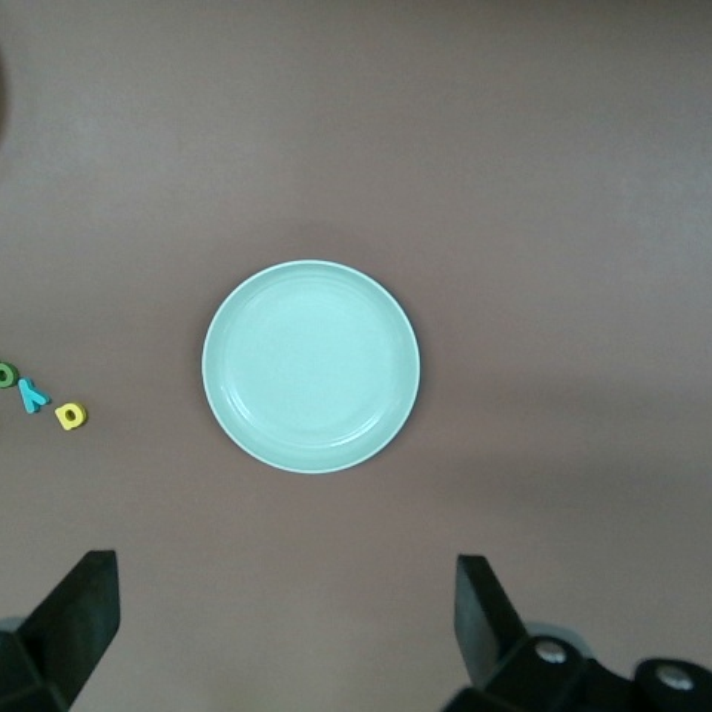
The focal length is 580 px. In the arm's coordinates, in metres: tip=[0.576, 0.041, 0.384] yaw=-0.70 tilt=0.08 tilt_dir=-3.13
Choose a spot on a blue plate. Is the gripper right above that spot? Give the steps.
Blue plate: at (312, 349)
Spot straight below the gripper: (338, 354)
Offset right in the image ~ -0.024 m
Offset up in the image ~ 0.005 m
Image right, in the arm's axes = (cos(yaw), sin(yaw)) = (cos(-0.70), sin(-0.70)) = (0.765, -0.644)
Image up, in the arm's axes = (-sin(yaw), cos(yaw)) = (0.644, 0.765)
Move = offset right * image right + offset up * image up = -0.024 * (0.765, -0.644) + 0.005 * (0.644, 0.765) = (-0.015, 0.019) m
Goal = tip + move = (0.576, 0.041) + (-0.015, 0.019) = (0.561, 0.060) m
Distance to move = sqrt((-0.015)**2 + 0.019**2) = 0.024 m
Lined up (within 0.02 m)? 0.024 >= 0.02, so no
